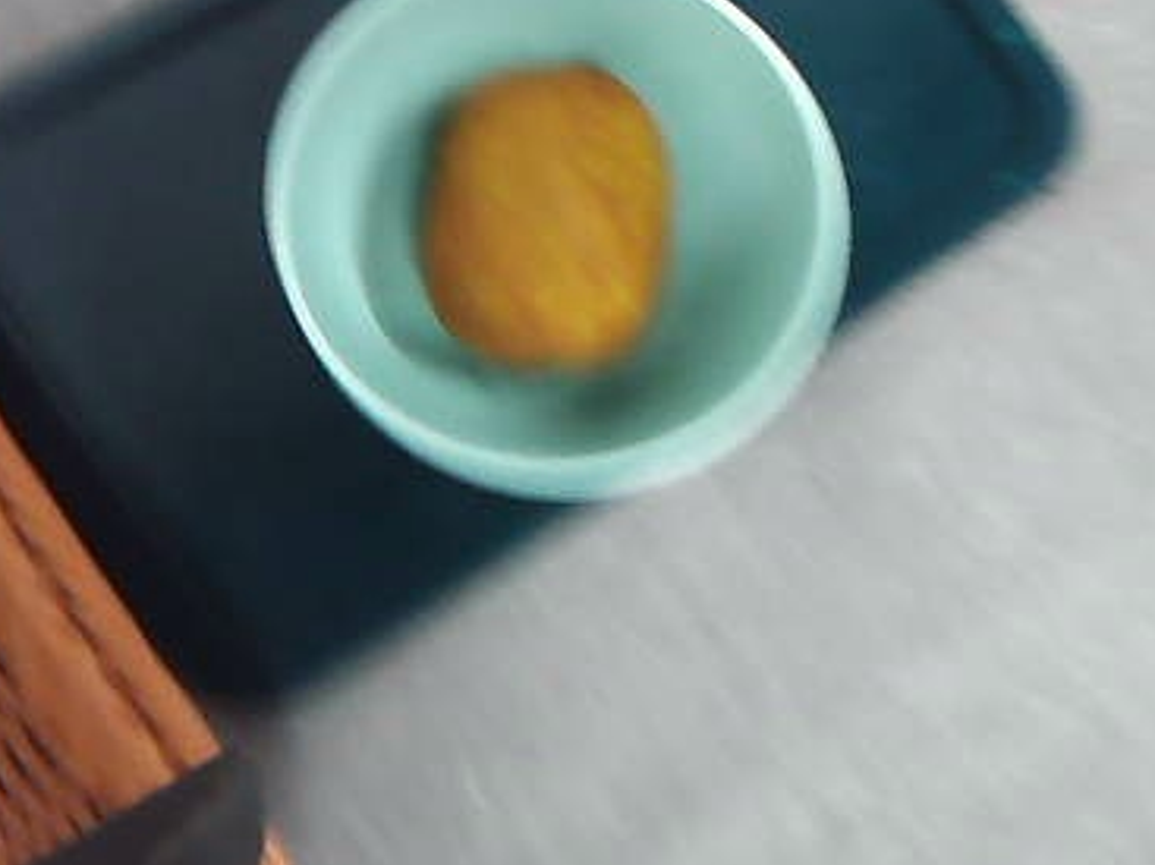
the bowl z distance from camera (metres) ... 0.329
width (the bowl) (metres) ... 0.129
